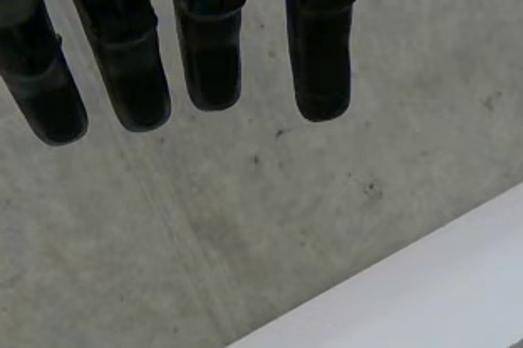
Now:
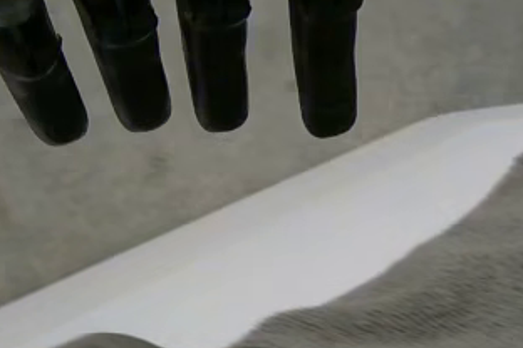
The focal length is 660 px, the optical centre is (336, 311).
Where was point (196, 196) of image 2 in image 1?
[410, 220]
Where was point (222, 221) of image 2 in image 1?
[442, 242]
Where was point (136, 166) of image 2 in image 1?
[354, 195]
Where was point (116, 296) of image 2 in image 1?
[364, 318]
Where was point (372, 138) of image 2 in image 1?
out of view
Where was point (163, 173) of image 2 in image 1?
[378, 200]
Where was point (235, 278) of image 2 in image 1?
[492, 290]
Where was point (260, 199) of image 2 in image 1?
[474, 218]
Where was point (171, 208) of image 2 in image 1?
[387, 233]
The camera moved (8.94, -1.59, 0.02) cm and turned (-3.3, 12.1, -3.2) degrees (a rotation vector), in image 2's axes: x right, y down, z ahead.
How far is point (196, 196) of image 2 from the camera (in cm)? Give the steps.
Match in image 1: (410, 220)
Lens distortion: small
Without the rotation = (410, 220) rotated by (3.3, -12.1, 3.2) degrees = (276, 181)
Disparity in x = 276 − 196 = 80 px
Pixels from centre = 276 − 336 = -60 px
Depth = (focal length × move right − pixels from centre × move ahead) ÷ disparity = (660 × 8.94 − (-60) × 0.02) ÷ 80 = (5900.4 − (-1.2)) ÷ 80 = 5901.6 ÷ 80 = 73.8 cm
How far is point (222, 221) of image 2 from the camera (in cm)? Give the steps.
Match in image 1: (442, 242)
Lens distortion: small
Without the rotation = (442, 242) rotated by (3.3, -12.1, 3.2) degrees = (307, 206)
Disparity in x = 307 − 222 = 85 px
Pixels from centre = 307 − 336 = -29 px
Depth = (focal length × move right − pixels from centre × move ahead) ÷ disparity = (660 × 8.94 − (-29) × 0.02) ÷ 85 = (5900.4 − (-0.58)) ÷ 85 = 5900.98 ÷ 85 = 69.4 cm
